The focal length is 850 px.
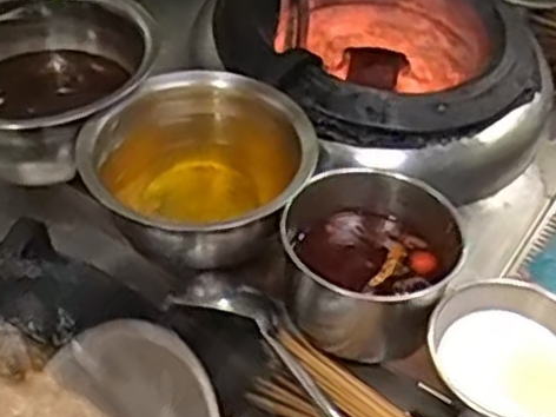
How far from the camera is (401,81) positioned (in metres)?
1.504

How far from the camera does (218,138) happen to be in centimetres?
105.3

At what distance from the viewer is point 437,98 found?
1.143 meters

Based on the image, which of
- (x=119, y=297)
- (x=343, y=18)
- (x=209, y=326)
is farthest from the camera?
(x=343, y=18)

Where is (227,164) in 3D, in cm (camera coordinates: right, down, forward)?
(-6.3, -5.6, 106.2)

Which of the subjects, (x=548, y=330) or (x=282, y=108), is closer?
(x=548, y=330)

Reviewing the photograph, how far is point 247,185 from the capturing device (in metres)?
1.032

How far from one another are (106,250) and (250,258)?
9.75 inches

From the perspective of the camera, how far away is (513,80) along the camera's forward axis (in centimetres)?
119.5

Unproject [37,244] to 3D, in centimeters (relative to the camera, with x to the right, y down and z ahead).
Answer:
(-27.0, 4.0, 93.7)

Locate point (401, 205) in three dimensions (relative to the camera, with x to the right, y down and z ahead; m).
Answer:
(0.140, -0.004, 0.972)

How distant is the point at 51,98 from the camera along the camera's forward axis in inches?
46.78

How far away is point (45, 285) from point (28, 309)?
0.029 meters

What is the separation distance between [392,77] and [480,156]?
0.411 m

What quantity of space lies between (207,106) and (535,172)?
517 mm

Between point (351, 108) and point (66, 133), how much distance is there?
1.211 ft

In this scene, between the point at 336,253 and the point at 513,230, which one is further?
the point at 513,230

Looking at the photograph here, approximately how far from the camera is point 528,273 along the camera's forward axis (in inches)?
41.27

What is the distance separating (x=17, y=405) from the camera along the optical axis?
79.7cm

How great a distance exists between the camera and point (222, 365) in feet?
3.221

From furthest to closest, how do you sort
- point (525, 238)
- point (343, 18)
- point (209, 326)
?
point (343, 18) > point (525, 238) > point (209, 326)

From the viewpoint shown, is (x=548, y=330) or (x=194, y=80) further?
(x=194, y=80)

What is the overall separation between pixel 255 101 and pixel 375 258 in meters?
0.238
